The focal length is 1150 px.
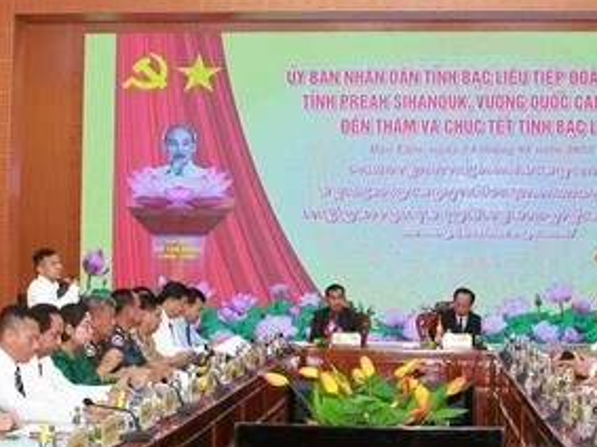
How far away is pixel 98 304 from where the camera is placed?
5344mm

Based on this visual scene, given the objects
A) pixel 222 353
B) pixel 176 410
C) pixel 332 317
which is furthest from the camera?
pixel 332 317

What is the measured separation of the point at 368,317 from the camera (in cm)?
735

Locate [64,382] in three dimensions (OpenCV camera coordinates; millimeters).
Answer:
(-882, 604, 4411)

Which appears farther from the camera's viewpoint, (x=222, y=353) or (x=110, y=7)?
(x=110, y=7)

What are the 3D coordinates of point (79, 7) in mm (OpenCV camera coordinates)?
(-1476, -1462, 7988)

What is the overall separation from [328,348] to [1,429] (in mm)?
3307

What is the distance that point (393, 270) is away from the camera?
8.02 metres

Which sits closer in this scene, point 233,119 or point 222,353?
point 222,353

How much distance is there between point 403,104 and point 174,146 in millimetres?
1648

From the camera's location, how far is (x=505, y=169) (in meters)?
7.96

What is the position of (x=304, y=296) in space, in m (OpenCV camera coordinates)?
(0.05, 0.51, 8.04)

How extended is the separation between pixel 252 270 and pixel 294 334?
0.54m

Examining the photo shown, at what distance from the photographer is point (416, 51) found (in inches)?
318

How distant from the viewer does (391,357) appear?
242 inches

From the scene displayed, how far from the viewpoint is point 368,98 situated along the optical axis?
8112 mm

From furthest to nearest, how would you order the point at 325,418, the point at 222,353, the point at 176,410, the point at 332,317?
1. the point at 332,317
2. the point at 222,353
3. the point at 176,410
4. the point at 325,418

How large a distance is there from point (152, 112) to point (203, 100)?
375 millimetres

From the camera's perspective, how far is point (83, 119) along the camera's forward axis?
329 inches

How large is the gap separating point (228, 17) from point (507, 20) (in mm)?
1928

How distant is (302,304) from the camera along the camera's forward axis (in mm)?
8034

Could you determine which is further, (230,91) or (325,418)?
(230,91)

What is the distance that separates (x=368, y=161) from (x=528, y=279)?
55.1 inches
